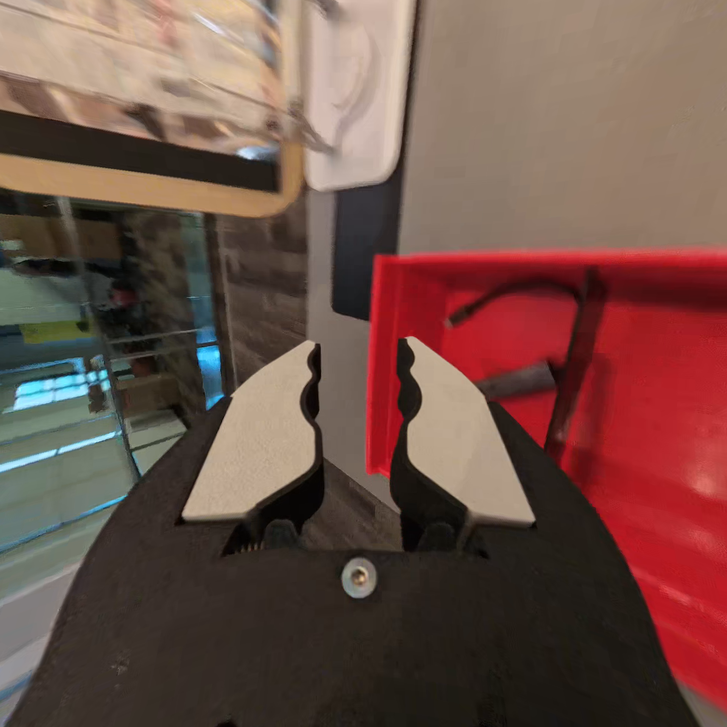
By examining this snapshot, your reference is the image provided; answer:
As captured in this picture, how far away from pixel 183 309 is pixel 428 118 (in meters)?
3.95

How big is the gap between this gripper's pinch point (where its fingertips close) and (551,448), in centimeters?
16.1

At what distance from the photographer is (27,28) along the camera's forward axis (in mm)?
181

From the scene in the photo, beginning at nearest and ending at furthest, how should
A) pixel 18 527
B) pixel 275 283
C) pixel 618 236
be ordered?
pixel 618 236 → pixel 275 283 → pixel 18 527

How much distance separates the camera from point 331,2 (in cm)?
33.8

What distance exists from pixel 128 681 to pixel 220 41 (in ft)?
1.08

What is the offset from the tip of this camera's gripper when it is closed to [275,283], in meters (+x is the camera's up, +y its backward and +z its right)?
(0.506, -1.823, -0.567)

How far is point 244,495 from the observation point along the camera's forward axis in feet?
0.21

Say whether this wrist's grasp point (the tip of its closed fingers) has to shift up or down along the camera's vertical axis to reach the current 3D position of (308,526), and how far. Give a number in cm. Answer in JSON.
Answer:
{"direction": "down", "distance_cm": 127.4}

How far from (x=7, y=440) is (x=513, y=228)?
6318 millimetres

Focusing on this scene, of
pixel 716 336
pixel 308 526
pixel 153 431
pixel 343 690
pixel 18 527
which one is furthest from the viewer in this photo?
pixel 153 431

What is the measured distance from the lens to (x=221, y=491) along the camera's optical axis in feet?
0.22

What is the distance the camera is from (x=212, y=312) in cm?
282.9

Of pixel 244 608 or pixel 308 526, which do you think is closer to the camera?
pixel 244 608

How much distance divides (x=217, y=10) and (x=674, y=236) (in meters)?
0.34

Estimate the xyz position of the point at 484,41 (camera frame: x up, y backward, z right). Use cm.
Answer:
(27.0, -25.7, 10.1)

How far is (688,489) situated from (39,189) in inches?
19.50

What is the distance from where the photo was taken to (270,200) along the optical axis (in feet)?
0.86

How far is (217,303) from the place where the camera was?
2.77 m

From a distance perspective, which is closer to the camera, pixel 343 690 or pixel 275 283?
pixel 343 690

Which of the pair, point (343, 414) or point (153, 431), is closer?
point (343, 414)

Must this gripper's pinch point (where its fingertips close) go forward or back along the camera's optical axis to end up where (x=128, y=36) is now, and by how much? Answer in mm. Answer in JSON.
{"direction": "forward", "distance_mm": 55}

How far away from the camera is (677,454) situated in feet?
0.71

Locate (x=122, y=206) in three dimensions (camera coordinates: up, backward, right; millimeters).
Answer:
(2326, -4521, -3578)

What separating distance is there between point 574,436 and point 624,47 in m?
0.28

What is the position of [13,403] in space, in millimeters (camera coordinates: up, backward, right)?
(-632, -4827, -5534)

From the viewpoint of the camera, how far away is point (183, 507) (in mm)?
63
